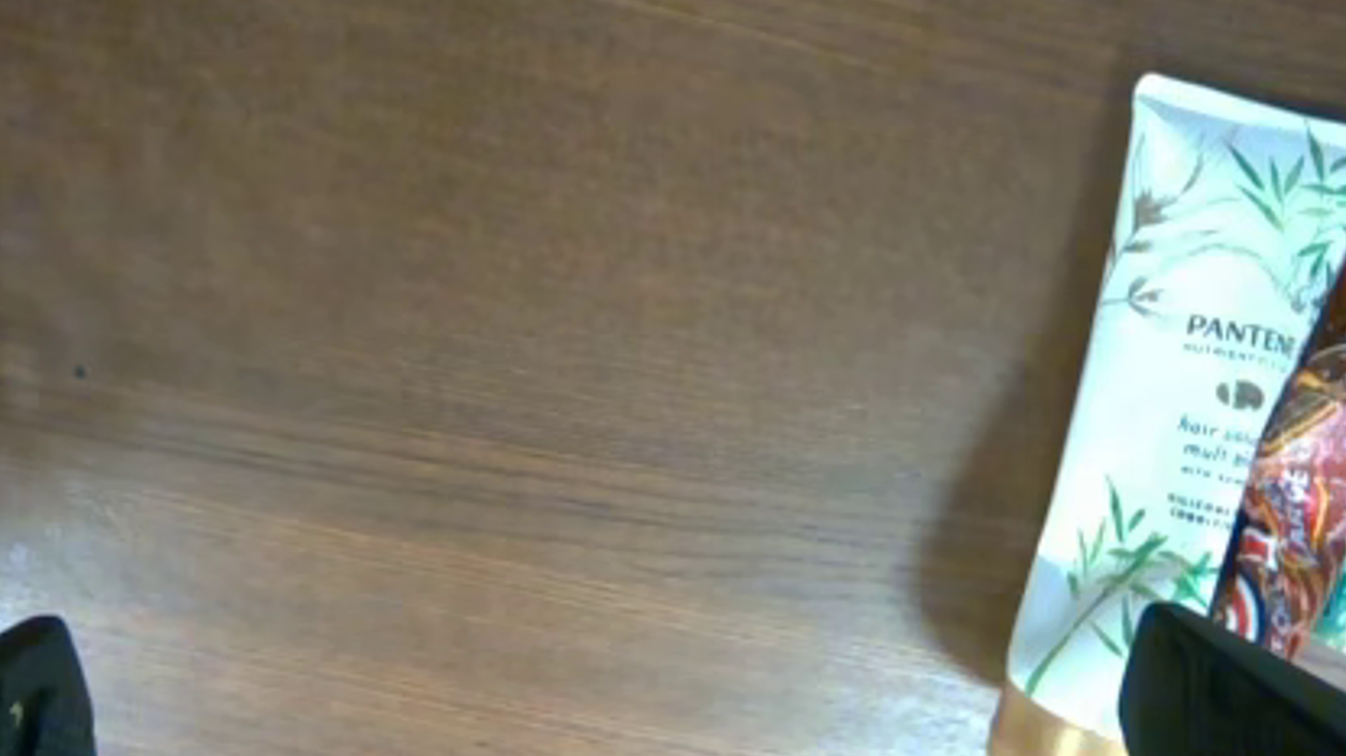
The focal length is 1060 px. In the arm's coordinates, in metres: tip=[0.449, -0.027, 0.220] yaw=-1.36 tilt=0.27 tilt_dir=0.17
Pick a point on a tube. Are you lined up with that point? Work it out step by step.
Tube: pixel (1247, 180)
Where the gripper would land: (603, 265)
Error right in the picture ≈ 0.182 m
Error up in the picture ≈ 0.029 m
Picture right, in the arm's axes = (cos(yaw), sin(yaw)) = (cos(-1.36), sin(-1.36)) = (0.209, -0.978)
Picture up, in the arm's axes = (-sin(yaw), cos(yaw)) = (0.978, 0.209)
Move = error right × picture right + error up × picture up = 0.182 × (0.209, -0.978) + 0.029 × (0.978, 0.209) = (0.066, -0.172) m
Goal = tip + move = (0.449, -0.027) + (0.066, -0.172) = (0.515, -0.199) m
Length of the move = √(0.066² + (-0.172)²) = 0.184 m
Lined up (within 0.02 m)? 0.184 ≥ 0.02, so no
